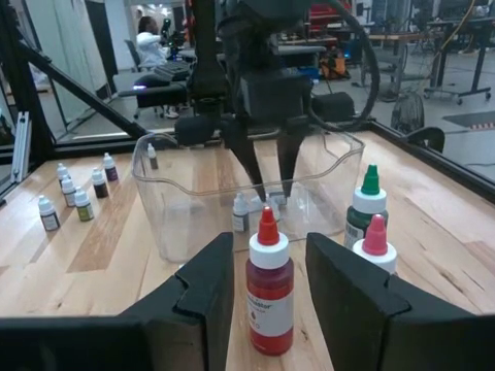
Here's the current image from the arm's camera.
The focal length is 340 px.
> To slide the red bottle at column 270, row 266 away from the green bottle at column 368, row 200, which way should I push it, left or right, from the camera's view?
Left
> For someone facing the lens head-on, which arm, left or right, would have to reach across their body to touch the green bottle at column 368, row 200?
Right
